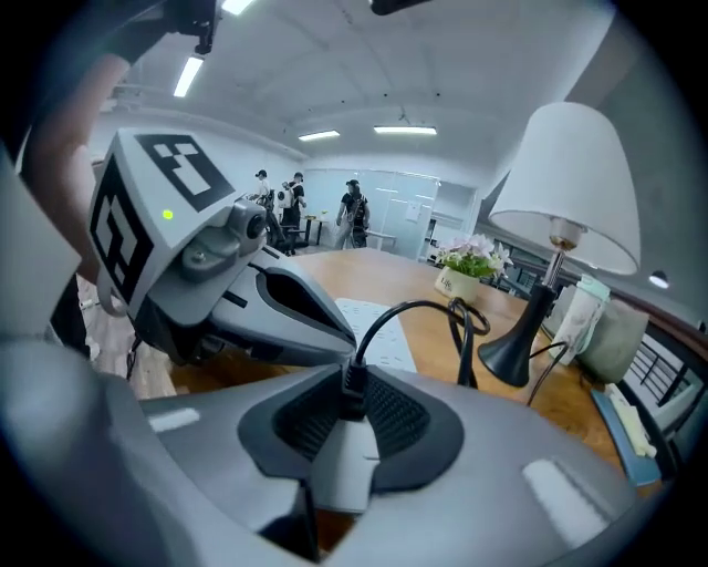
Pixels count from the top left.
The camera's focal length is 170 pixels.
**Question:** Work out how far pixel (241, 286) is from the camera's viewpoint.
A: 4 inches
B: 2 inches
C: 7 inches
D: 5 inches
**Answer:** A: 4 inches

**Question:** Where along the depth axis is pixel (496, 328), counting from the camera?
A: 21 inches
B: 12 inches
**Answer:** B: 12 inches

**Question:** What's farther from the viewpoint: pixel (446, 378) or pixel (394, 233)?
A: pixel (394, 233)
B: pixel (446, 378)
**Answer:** A: pixel (394, 233)

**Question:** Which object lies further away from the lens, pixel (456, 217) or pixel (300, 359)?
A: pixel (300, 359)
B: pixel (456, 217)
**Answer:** B: pixel (456, 217)

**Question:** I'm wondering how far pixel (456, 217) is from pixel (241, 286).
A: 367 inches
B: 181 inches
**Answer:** B: 181 inches

